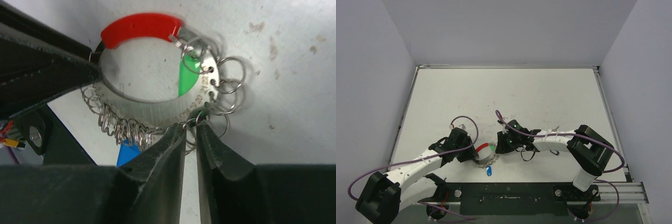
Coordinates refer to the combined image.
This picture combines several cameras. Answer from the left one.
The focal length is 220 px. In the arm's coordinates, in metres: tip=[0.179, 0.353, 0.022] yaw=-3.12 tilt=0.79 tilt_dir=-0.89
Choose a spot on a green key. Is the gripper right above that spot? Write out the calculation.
Green key: at (186, 74)
Spot straight below the gripper: (197, 123)
Offset right in the picture ≈ -0.011 m
Offset up in the picture ≈ 0.032 m
Picture right, in the arm's axes = (cos(yaw), sin(yaw)) = (cos(-3.12), sin(-3.12)) = (-1.000, -0.022)
Picture up, in the arm's axes = (-sin(yaw), cos(yaw)) = (0.022, -1.000)
Move = offset right · picture right + offset up · picture up = -0.011 · (-1.000, -0.022) + 0.032 · (0.022, -1.000) = (0.012, -0.032) m
Goal = tip + move = (0.179, 0.353) + (0.012, -0.032) = (0.191, 0.321) m
Distance to move = √(0.012² + (-0.032)²) = 0.034 m
Lined up (within 0.02 m)? 0.034 ≥ 0.02, so no
